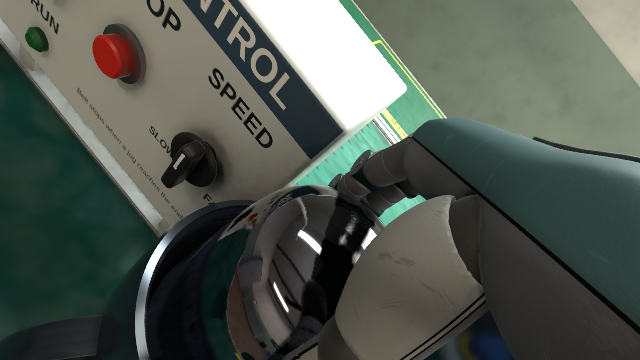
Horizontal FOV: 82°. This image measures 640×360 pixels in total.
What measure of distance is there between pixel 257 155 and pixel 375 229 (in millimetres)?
94

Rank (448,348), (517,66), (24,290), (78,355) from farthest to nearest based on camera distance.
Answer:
(517,66), (448,348), (24,290), (78,355)

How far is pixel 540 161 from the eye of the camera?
0.241ft

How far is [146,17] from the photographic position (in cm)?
22.2

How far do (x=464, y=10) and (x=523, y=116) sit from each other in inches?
31.39

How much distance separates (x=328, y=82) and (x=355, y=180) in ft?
0.19

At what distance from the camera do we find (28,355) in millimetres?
201

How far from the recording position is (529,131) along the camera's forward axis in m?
2.48

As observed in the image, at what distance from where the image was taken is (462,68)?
252.2 cm

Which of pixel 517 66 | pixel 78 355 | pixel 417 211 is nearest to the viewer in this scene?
pixel 417 211

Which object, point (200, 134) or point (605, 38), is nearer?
point (200, 134)

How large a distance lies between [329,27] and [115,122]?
7.18 inches

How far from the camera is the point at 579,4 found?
2.08 meters

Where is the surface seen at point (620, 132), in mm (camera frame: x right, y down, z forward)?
(1818, -287, 2228)

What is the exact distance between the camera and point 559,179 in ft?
0.22

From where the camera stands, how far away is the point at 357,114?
0.651 feet

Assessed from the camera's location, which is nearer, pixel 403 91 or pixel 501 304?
pixel 501 304

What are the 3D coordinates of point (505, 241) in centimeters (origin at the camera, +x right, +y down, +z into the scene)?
(3.4, 1.1, 6.7)

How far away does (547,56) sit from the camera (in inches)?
88.71

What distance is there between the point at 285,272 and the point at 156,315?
3.83 inches

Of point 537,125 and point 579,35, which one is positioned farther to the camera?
point 537,125

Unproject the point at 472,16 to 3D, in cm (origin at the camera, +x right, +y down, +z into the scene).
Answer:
(97.9, -105.0, 236.5)

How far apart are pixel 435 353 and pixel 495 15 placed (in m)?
2.42
